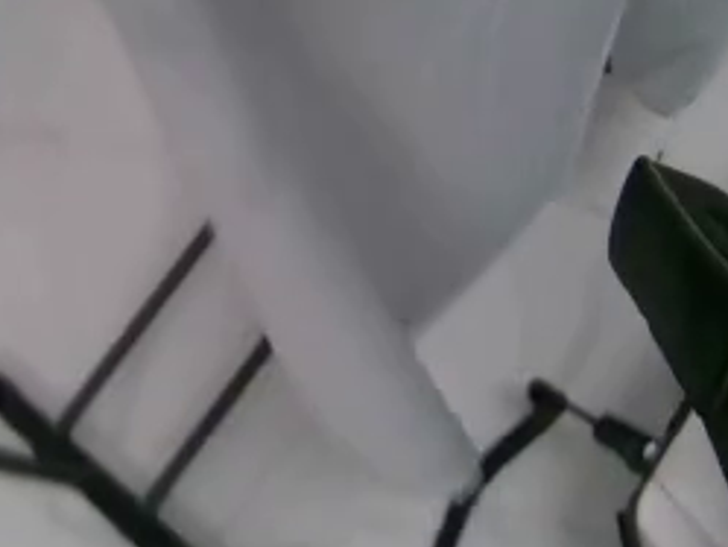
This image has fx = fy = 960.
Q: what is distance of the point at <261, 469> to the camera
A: approx. 104.0 cm
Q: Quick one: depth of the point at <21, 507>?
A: approx. 106.5 cm
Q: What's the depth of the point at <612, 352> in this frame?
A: approx. 102.2 cm
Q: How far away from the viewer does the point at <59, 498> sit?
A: approx. 106.2 cm
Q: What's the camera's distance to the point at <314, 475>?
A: approx. 102.9 cm
